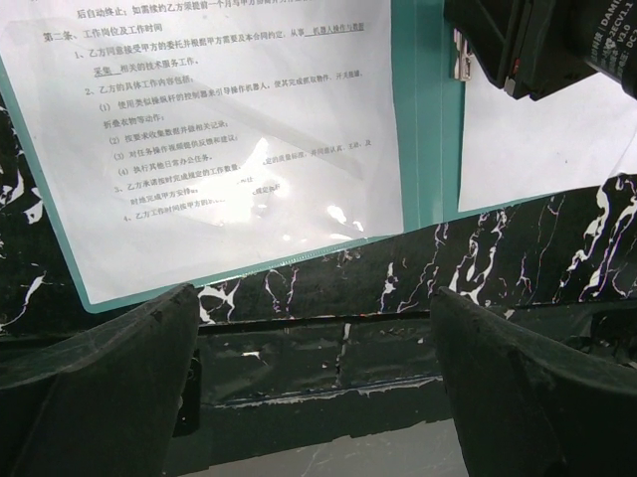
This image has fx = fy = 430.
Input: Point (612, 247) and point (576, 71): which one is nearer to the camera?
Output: The nearer one is point (576, 71).
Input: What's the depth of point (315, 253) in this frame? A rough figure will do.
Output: Maybe 0.30 m.
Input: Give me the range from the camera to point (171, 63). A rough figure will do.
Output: Its depth is about 0.23 m.
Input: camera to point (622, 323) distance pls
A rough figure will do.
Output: I'd say 0.47 m.
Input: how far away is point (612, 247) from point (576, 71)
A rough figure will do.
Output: My estimate is 0.29 m.
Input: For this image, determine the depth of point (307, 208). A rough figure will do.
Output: Estimated at 0.29 m.
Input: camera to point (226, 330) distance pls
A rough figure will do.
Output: I'd say 0.30 m.
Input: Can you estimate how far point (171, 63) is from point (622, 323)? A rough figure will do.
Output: I'd say 0.51 m.
